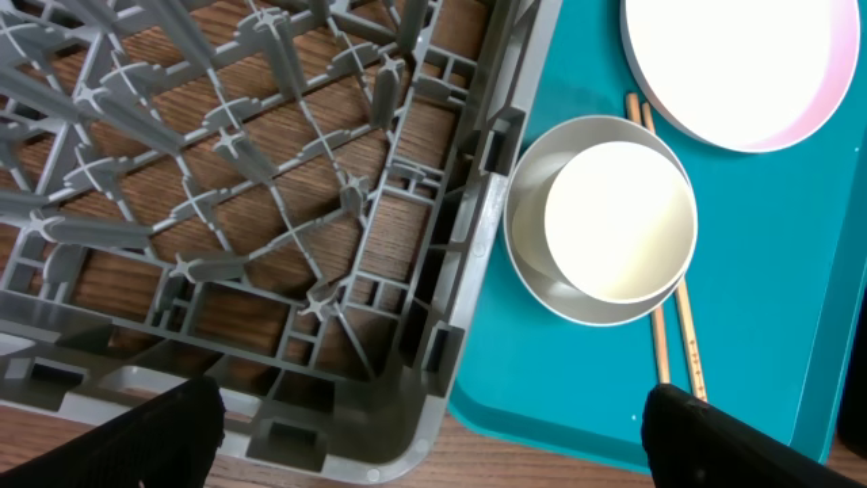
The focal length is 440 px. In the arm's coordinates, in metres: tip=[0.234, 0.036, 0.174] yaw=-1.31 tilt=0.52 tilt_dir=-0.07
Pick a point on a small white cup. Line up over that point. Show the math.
Small white cup: at (606, 218)
Spot straight below the gripper: (381, 311)
Error right in the picture: about 0.101 m
Error up in the picture: about 0.052 m
Picture right, in the arm's axes = (cos(yaw), sin(yaw)) = (cos(-1.31), sin(-1.31)) = (0.258, -0.966)
Picture up, in the arm's axes = (-sin(yaw), cos(yaw)) = (0.966, 0.258)
Move = error right * picture right + error up * picture up = 0.101 * (0.258, -0.966) + 0.052 * (0.966, 0.258) = (0.076, -0.084) m
Goal = tip + move = (0.234, 0.036) + (0.076, -0.084) = (0.310, -0.048) m
Length of the move = sqrt(0.076^2 + (-0.084)^2) = 0.113 m
Lined up already (within 0.02 m)? 0.113 >= 0.02, so no
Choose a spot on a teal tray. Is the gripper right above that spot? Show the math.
Teal tray: at (556, 381)
Spot straight below the gripper: (381, 311)
Error right in the picture: about 0.117 m
Error up in the picture: about -0.049 m
Picture right, in the arm's axes = (cos(yaw), sin(yaw)) = (cos(-1.31), sin(-1.31)) = (0.258, -0.966)
Picture up, in the arm's axes = (-sin(yaw), cos(yaw)) = (0.966, 0.258)
Move = error right * picture right + error up * picture up = 0.117 * (0.258, -0.966) + (-0.049) * (0.966, 0.258) = (-0.017, -0.126) m
Goal = tip + move = (0.234, 0.036) + (-0.017, -0.126) = (0.217, -0.090) m
Length of the move = sqrt((-0.017)^2 + (-0.126)^2) = 0.127 m
Lined up (within 0.02 m)? 0.127 >= 0.02, so no
